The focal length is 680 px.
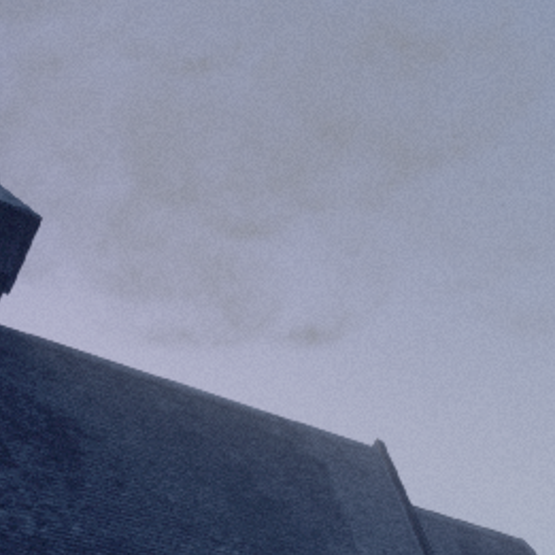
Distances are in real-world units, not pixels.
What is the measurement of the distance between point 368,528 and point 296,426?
3.88 meters

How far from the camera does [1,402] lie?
47.3 feet

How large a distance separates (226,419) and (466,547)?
8550mm

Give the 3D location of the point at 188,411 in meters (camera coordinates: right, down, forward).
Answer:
(-2.42, 3.65, 17.84)

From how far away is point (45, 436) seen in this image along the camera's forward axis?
1418 cm

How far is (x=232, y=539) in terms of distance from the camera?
14378mm

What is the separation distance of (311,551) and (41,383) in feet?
25.1

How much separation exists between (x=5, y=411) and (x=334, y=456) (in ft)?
31.8

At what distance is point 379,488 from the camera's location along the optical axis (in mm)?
19378

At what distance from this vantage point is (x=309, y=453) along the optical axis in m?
19.0

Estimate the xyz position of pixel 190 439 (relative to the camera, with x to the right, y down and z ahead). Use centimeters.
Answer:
(-224, 417, 1682)

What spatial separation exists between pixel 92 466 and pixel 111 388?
3186mm

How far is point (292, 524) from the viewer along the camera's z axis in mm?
15937

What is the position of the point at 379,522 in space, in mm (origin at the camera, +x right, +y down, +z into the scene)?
(2779, 6686, 17885)

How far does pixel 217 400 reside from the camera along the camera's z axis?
749 inches

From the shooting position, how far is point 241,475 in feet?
54.5

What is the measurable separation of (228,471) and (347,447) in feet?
17.0

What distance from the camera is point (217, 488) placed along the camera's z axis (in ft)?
51.5
